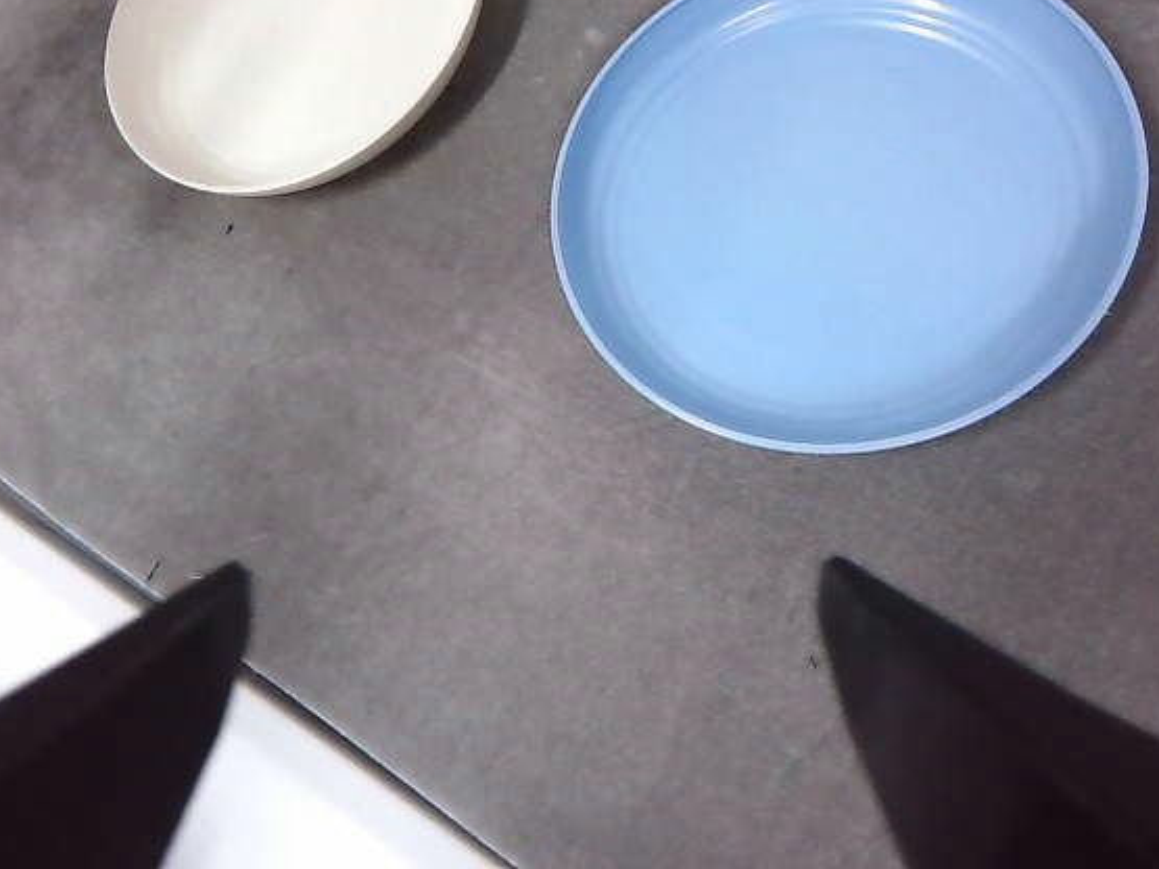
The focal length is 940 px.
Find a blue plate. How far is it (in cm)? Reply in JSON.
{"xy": [853, 189], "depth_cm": 35.3}
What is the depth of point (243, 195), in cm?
41.6
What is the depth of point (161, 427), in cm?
41.9
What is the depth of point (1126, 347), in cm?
31.2
